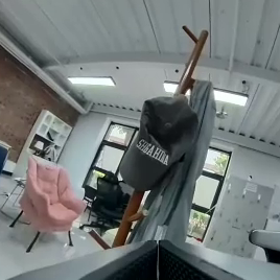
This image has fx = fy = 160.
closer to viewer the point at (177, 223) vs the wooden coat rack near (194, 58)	The point at (177, 223)
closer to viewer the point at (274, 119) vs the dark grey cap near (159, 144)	The dark grey cap near (159, 144)
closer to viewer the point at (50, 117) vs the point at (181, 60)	The point at (181, 60)
